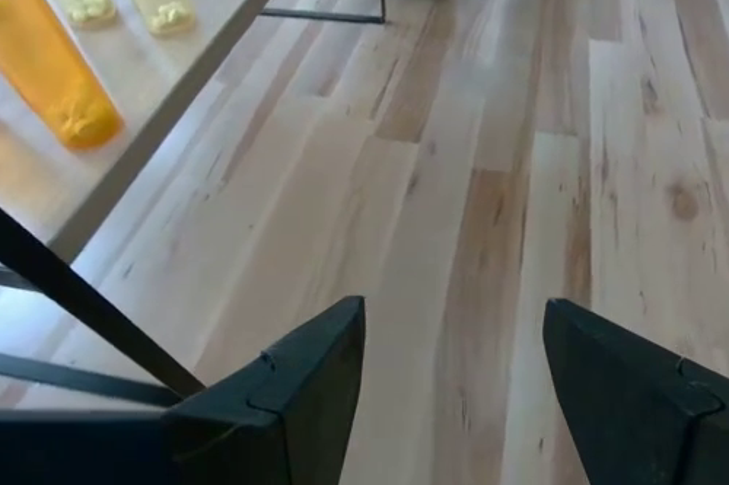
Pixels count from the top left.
Prompt: I need to know whether the orange bottle seen at (0, 9) is less than 0.4 m from the hand's fingertips.
Response: yes

